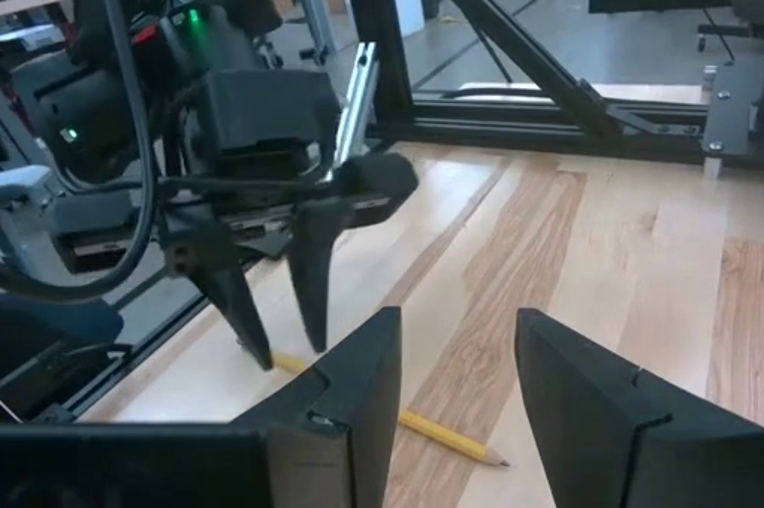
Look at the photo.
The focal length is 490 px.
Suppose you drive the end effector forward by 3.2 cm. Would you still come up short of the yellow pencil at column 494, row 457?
Yes.
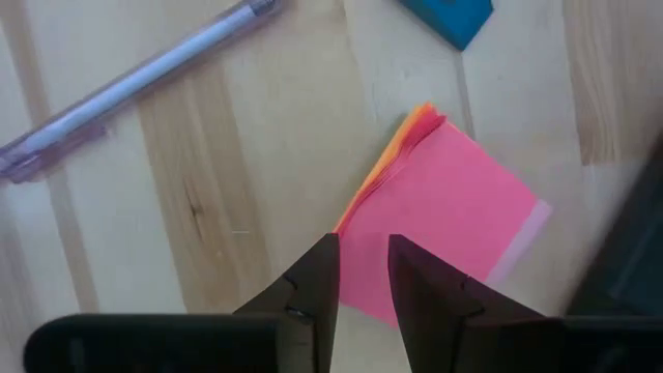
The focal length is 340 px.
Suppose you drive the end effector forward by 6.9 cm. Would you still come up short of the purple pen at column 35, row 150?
No.
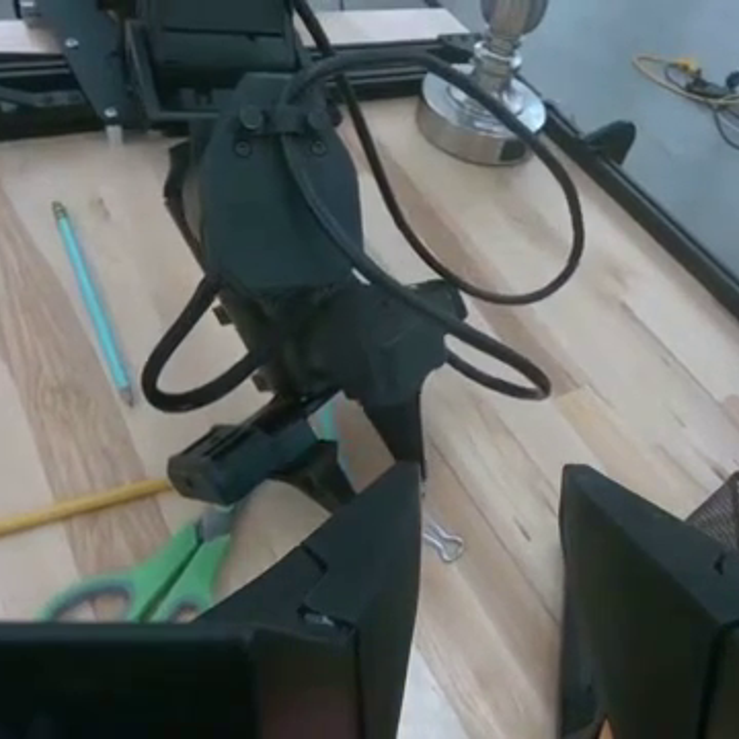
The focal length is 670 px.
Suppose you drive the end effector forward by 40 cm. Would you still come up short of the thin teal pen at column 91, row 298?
No.
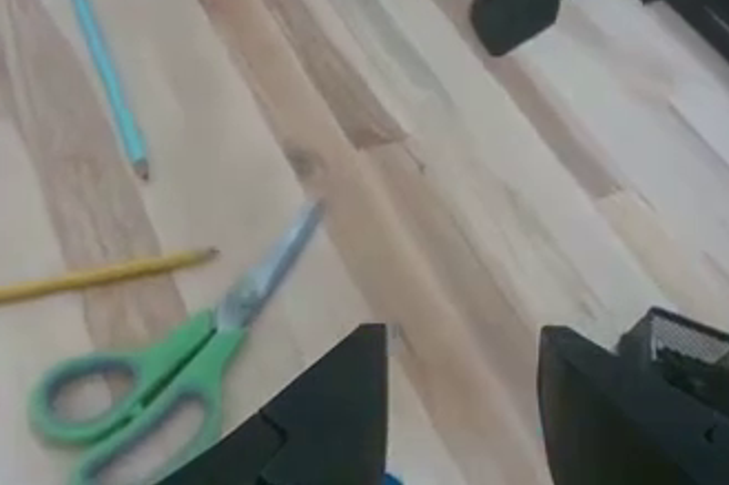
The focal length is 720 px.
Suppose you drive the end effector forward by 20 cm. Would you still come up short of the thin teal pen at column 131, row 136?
Yes.
